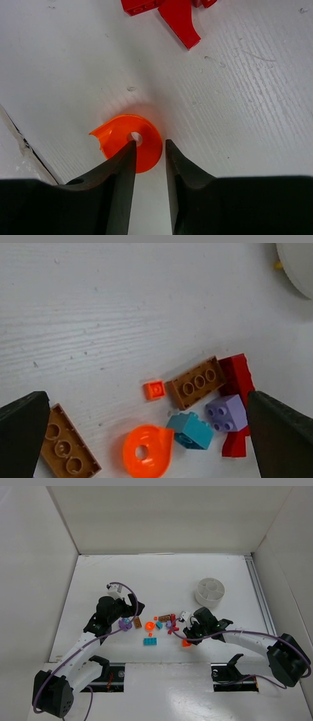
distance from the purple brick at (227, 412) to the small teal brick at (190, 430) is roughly 0.05 m
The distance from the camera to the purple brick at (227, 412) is 0.32 m.
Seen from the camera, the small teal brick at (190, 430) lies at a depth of 0.29 m.
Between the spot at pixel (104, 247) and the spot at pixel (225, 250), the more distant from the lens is the spot at pixel (225, 250).
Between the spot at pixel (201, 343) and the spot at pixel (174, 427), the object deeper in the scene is the spot at pixel (201, 343).
